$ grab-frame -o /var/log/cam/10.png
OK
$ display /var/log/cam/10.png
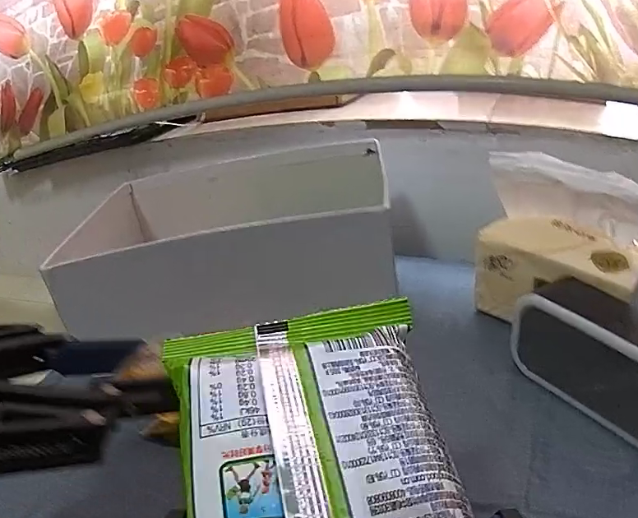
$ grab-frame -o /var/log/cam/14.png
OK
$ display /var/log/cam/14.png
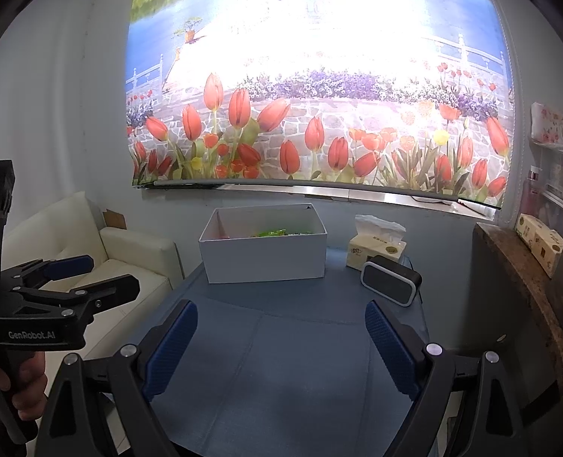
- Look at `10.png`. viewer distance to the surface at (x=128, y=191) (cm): 55.7
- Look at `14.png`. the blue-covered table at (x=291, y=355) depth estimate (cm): 35.2
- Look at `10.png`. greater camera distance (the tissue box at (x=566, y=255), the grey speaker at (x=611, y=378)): tissue box
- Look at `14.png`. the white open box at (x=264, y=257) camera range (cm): 51.1
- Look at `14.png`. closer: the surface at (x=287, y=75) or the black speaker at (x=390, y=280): black speaker at (x=390, y=280)
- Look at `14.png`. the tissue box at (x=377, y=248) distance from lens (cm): 51.7
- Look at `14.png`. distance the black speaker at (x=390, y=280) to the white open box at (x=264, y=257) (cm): 28.2
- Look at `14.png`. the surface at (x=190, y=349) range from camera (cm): 35.5
